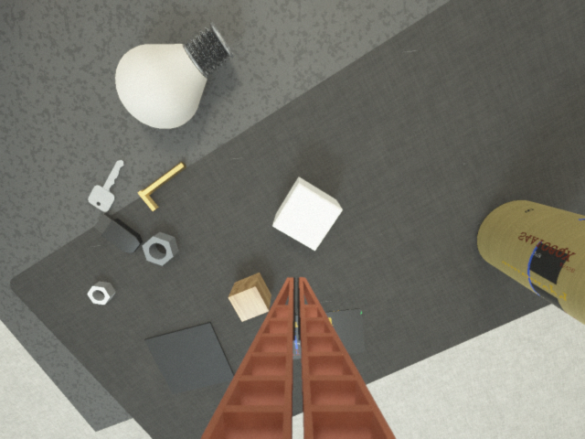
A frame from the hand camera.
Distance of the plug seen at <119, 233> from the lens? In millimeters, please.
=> 264
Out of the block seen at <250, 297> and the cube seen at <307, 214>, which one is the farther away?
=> block
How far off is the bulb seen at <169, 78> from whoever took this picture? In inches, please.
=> 7.4
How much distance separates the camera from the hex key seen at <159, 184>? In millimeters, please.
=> 253
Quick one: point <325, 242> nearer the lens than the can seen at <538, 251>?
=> no
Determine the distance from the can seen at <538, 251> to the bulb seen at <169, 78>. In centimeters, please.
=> 28.0
